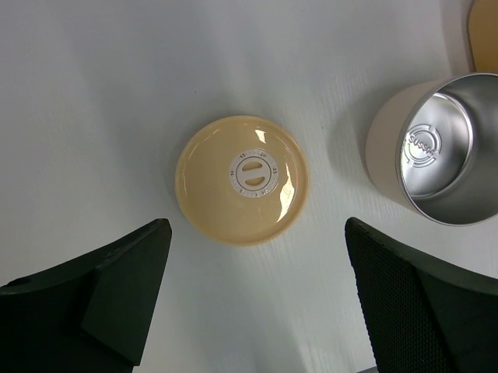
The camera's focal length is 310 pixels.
the round lid aperture needed ... 0.114 meters
camera depth of the round lid ... 0.261 meters
camera depth of the steel-lined cup ... 0.283 meters
3D dist the round lid at (242, 181) to the steel-lined cup at (443, 148) ... 0.192 meters
